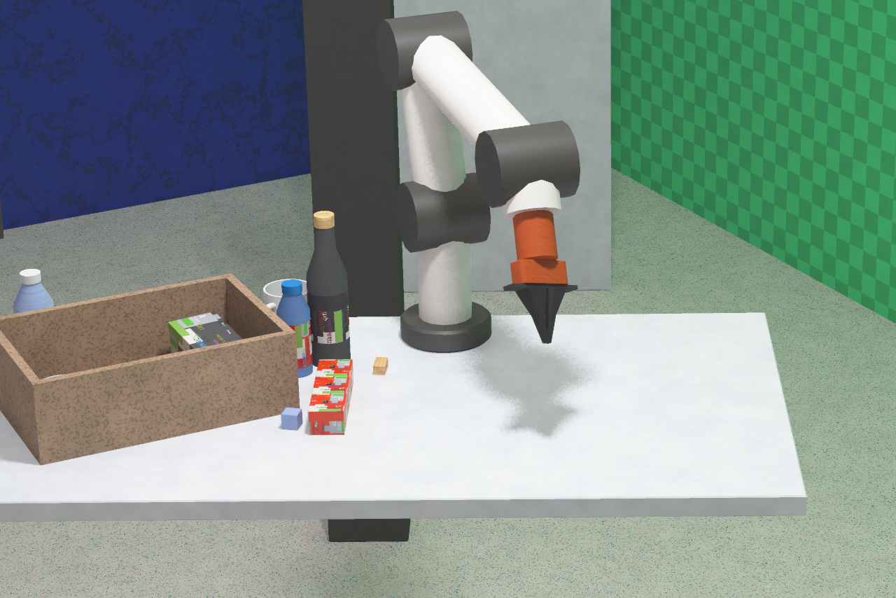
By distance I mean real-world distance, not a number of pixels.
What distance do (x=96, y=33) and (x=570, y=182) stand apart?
3826mm

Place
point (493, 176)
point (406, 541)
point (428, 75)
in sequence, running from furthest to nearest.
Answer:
point (406, 541)
point (428, 75)
point (493, 176)

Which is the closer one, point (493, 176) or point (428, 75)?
point (493, 176)

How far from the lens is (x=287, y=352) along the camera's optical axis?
11.326ft

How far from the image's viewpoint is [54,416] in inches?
131.14

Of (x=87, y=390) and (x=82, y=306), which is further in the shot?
(x=82, y=306)

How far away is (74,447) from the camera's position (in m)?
3.359

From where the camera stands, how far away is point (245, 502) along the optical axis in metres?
3.234

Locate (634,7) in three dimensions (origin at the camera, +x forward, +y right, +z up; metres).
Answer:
(7.054, 0.535, 0.836)

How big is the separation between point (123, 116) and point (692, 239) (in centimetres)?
166.4

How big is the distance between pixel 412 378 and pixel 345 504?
1.303 ft

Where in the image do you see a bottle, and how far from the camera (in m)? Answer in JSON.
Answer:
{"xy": [298, 322], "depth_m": 3.567}

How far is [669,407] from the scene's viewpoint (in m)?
3.471

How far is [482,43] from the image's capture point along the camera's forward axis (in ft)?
20.345

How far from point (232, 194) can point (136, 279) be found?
702 millimetres

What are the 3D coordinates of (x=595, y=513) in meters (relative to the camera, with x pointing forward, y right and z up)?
(3.223, 0.193, -0.281)

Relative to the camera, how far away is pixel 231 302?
11.971ft

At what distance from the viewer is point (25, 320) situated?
3536 mm
